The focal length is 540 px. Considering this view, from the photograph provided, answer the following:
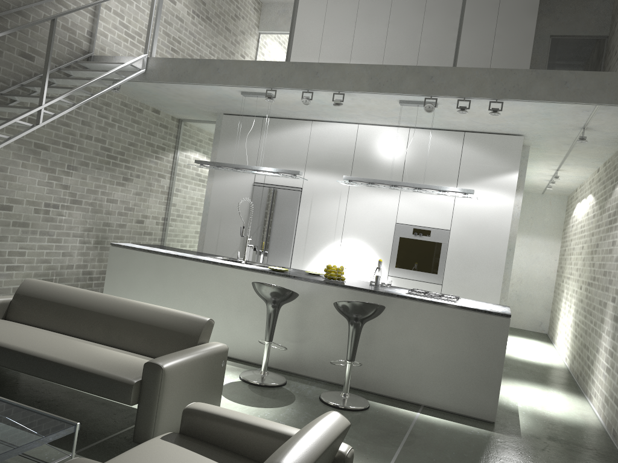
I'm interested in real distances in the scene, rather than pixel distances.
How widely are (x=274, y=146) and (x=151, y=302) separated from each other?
9.56ft

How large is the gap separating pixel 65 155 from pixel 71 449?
4.68 metres

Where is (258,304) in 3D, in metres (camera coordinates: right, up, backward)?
(-0.53, -0.76, -5.55)

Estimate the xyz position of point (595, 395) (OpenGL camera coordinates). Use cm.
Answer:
(310, -178, -579)

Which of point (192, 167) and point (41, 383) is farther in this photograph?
point (192, 167)

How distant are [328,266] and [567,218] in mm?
7550

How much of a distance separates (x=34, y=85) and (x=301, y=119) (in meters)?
3.38

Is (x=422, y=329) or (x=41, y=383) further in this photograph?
(x=422, y=329)

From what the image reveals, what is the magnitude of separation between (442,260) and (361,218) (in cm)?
119

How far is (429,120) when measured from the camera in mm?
6545

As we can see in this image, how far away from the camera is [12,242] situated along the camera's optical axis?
6.27m

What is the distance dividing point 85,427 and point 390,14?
8.31 metres

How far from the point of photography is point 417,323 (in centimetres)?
499

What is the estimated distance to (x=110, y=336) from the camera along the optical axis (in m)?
4.03

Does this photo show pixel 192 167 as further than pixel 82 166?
Yes

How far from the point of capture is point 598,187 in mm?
7605

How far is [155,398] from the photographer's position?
3189mm

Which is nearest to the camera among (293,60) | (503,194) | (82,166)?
(503,194)

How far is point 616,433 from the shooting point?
4697mm

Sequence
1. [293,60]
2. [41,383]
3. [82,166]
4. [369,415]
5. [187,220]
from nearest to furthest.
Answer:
1. [41,383]
2. [369,415]
3. [82,166]
4. [187,220]
5. [293,60]

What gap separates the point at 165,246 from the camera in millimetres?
6859

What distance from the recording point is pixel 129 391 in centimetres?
318

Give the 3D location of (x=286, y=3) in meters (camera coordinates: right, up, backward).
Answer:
(-0.45, 4.65, -10.93)
